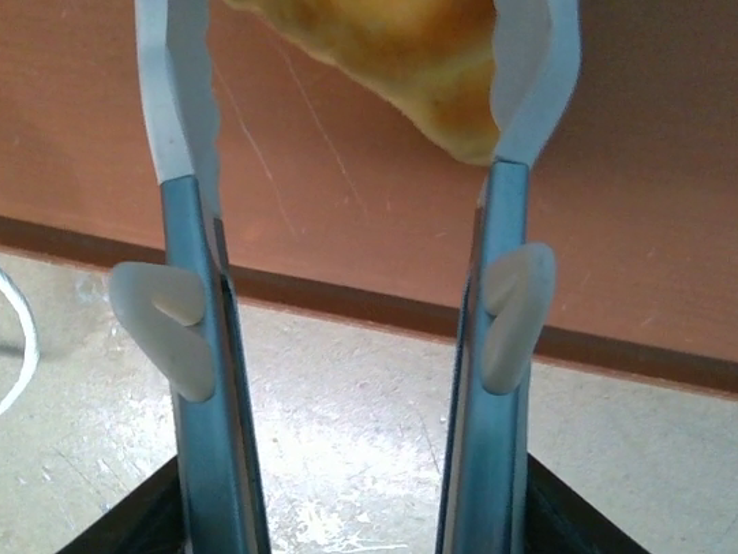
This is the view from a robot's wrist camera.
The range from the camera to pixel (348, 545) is 209mm.
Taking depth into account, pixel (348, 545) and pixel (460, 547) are 156mm apart.
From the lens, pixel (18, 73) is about 180mm away.
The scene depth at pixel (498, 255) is 82mm.
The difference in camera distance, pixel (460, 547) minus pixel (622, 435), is -124mm.
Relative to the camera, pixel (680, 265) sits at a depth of 180mm.
